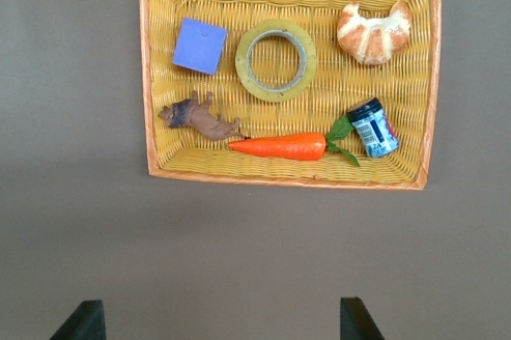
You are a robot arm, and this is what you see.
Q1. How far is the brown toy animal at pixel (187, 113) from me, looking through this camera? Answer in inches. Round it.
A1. Roughly 22 inches from the viewpoint.

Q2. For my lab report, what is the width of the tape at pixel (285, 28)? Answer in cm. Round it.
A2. 11 centimeters, roughly.

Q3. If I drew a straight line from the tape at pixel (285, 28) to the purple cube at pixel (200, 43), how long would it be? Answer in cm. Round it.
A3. 12 centimeters

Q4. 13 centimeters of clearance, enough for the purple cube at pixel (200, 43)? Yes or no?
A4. yes

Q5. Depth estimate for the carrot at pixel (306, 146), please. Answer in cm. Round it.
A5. Maybe 58 centimeters.

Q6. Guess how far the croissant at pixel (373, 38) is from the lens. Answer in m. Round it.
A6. I'd estimate 0.54 meters.

